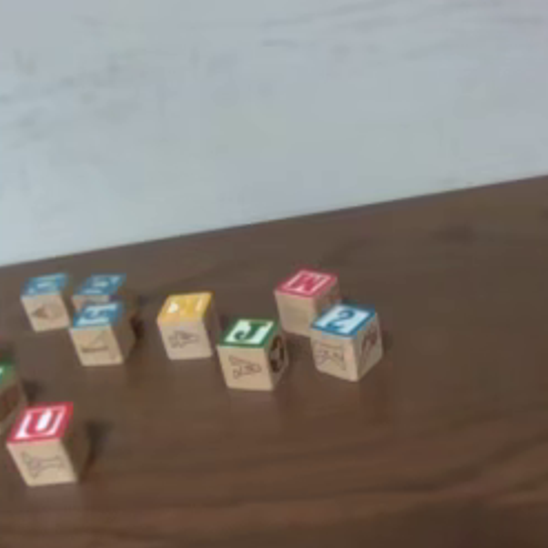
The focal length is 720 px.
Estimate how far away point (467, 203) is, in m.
0.581
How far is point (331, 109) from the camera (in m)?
0.573
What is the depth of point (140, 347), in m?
0.481
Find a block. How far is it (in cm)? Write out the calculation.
Position in the image: (254, 358)
Endpoints: (218, 354), (287, 354)
Span in pixels = 287 − 218 = 69 px
Real span ≈ 3.9 cm
Distance from the camera = focal length × real span ÷ span in pixels = 720 × 3.9 ÷ 69 = 40.7 cm
